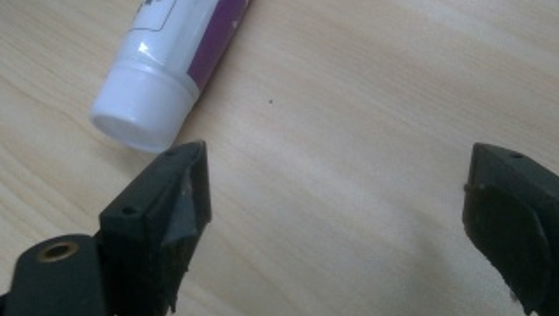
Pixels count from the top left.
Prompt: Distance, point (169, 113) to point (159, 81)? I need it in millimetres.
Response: 11 millimetres

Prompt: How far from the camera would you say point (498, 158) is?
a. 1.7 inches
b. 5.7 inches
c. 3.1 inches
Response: c. 3.1 inches

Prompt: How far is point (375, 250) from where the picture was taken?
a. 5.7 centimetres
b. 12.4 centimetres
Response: b. 12.4 centimetres

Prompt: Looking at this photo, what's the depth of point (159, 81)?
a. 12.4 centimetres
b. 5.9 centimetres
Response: a. 12.4 centimetres

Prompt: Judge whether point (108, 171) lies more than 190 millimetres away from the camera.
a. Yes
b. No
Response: b. No

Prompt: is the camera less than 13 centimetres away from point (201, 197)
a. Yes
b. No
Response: a. Yes

